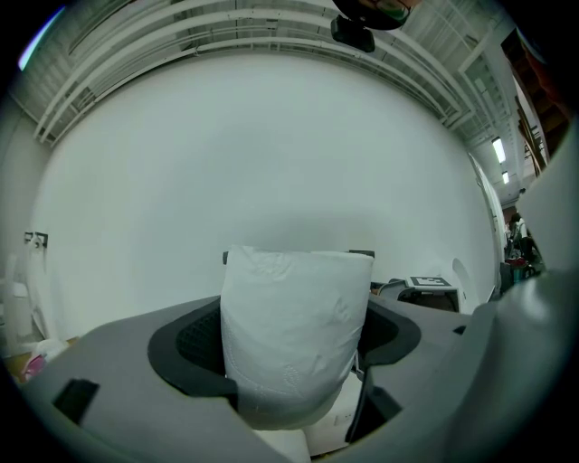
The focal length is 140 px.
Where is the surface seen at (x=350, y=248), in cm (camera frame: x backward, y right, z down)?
(-34.3, 16.1, 4.7)

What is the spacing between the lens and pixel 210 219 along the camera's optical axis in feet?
1.017

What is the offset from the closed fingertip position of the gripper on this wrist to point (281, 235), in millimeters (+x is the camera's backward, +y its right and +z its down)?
(-216, -27, -42)

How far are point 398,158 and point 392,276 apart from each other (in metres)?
0.472

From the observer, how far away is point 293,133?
1.249 feet

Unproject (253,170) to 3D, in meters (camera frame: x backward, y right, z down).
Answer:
(-0.343, -0.096, -0.162)

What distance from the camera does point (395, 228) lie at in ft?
1.235

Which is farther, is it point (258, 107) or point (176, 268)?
point (258, 107)

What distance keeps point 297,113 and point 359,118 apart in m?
0.285

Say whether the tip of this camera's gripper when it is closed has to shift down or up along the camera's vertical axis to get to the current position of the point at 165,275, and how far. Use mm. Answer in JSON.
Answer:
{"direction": "down", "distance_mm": 63}

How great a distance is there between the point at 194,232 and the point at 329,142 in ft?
1.573

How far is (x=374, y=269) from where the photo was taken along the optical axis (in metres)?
0.342

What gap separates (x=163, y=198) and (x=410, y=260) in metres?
0.795

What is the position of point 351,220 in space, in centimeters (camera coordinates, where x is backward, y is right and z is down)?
(-35.6, 17.0, -2.9)

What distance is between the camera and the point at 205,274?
0.944ft

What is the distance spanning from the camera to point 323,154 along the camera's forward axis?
381mm

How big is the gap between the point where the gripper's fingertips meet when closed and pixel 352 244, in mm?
285

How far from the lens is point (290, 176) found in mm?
353

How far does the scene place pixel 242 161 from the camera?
343mm

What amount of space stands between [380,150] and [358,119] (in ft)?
0.566

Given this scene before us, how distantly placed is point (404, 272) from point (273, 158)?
1.777 feet

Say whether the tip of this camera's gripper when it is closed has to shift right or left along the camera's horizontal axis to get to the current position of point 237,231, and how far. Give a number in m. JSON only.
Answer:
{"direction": "left", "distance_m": 0.132}

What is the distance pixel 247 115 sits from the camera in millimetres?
376

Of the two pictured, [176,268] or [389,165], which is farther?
[389,165]
